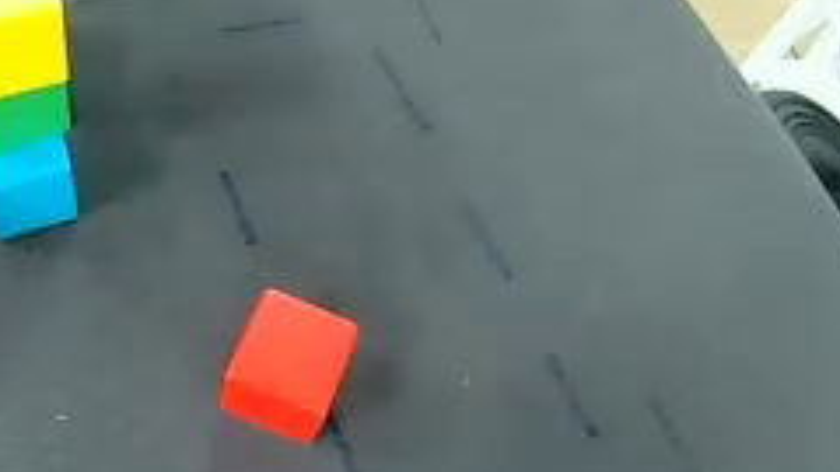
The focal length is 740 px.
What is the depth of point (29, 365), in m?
0.208
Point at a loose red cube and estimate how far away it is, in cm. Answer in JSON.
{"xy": [288, 365], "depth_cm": 20.3}
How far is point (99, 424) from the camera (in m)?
0.208
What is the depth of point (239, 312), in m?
0.236
